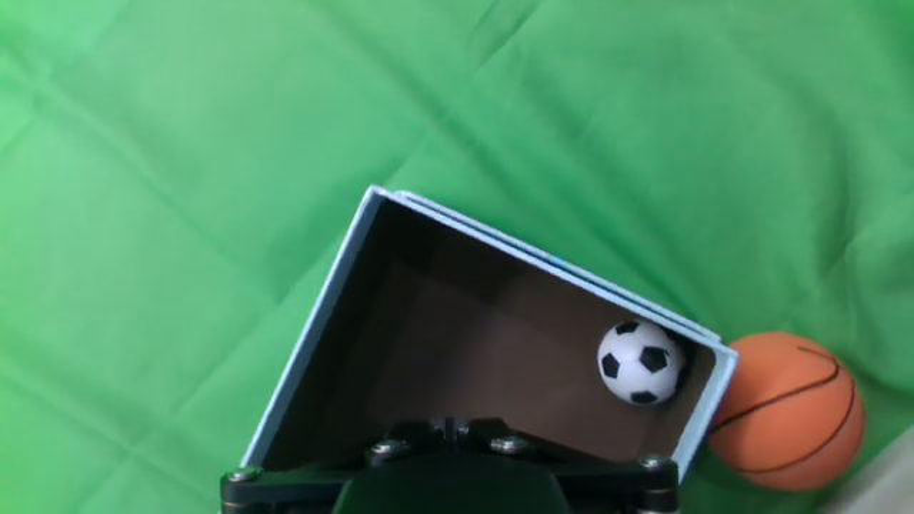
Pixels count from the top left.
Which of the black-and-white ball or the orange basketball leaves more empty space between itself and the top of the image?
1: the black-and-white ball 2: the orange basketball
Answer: 2: the orange basketball
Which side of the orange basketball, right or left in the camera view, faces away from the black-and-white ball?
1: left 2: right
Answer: 2: right
